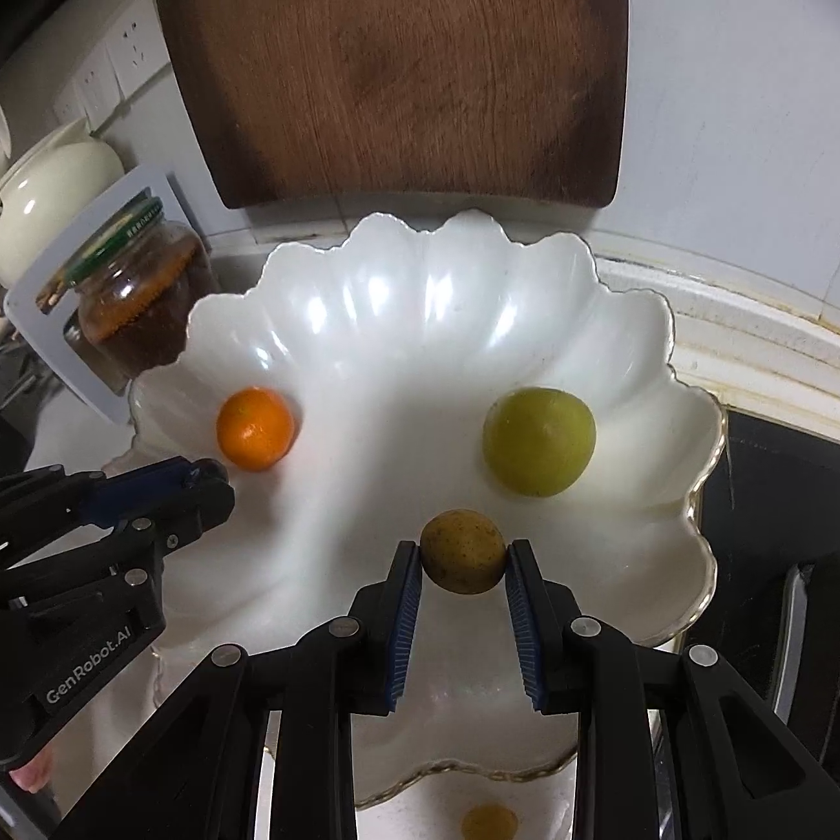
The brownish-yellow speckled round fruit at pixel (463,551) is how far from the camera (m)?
Roughly 0.111 m.
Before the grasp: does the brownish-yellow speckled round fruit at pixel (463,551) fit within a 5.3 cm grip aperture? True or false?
true
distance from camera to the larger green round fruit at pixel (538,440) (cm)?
Depth: 14.9 cm.
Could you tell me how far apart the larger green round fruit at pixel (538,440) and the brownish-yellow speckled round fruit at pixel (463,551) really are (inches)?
They're about 2.3 in apart.
